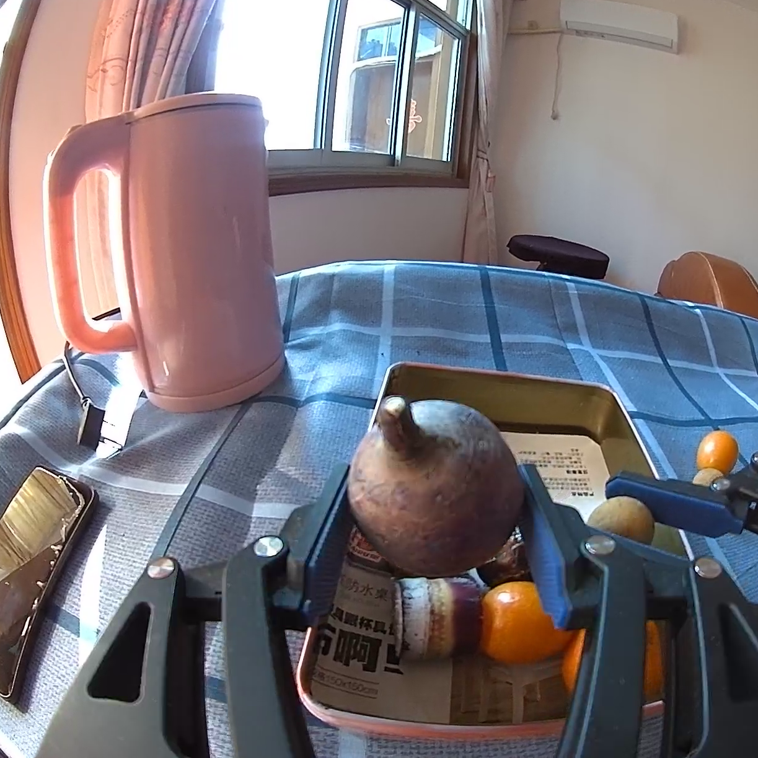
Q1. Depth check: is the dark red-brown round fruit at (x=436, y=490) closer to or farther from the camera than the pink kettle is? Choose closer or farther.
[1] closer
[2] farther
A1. 1

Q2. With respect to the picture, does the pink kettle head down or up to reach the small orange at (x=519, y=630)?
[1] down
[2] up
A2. 1

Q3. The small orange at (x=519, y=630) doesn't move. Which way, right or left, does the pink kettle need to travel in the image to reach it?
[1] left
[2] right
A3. 2

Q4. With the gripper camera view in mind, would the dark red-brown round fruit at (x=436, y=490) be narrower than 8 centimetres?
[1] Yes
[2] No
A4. 1

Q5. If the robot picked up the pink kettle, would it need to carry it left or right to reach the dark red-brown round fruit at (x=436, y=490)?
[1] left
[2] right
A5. 2

